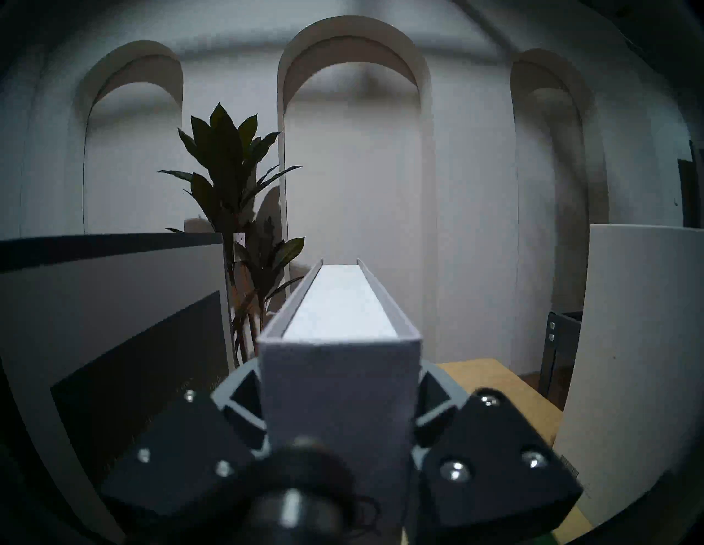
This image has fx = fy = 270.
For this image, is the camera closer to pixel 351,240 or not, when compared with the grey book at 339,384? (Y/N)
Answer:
N
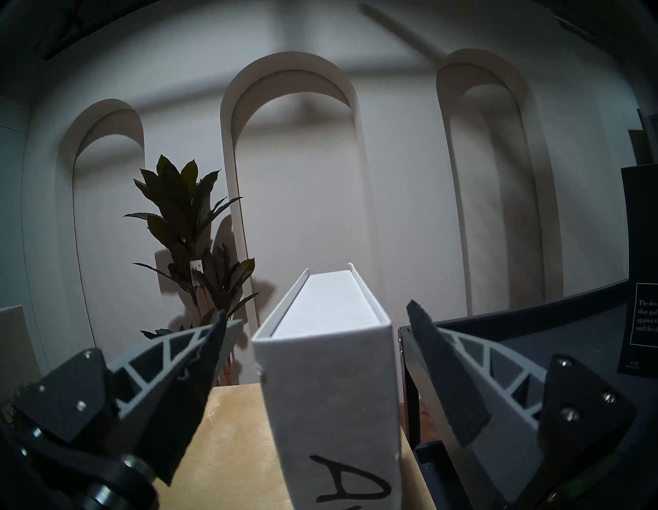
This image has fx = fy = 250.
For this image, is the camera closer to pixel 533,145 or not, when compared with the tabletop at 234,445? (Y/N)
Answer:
N
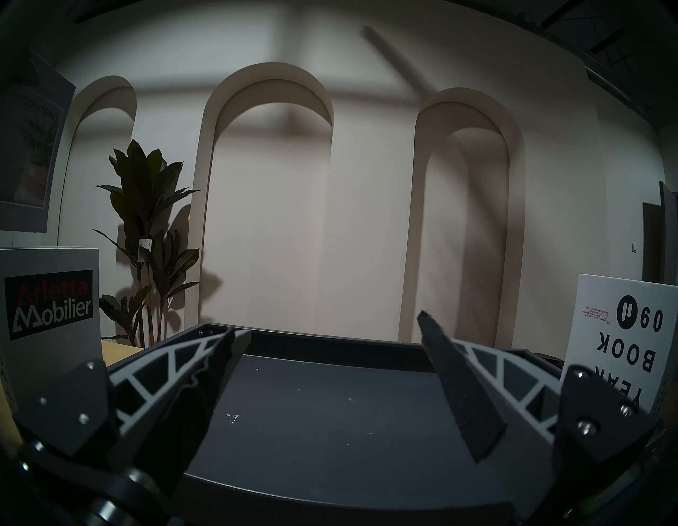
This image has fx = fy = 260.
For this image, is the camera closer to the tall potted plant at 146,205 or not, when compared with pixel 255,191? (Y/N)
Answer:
Y
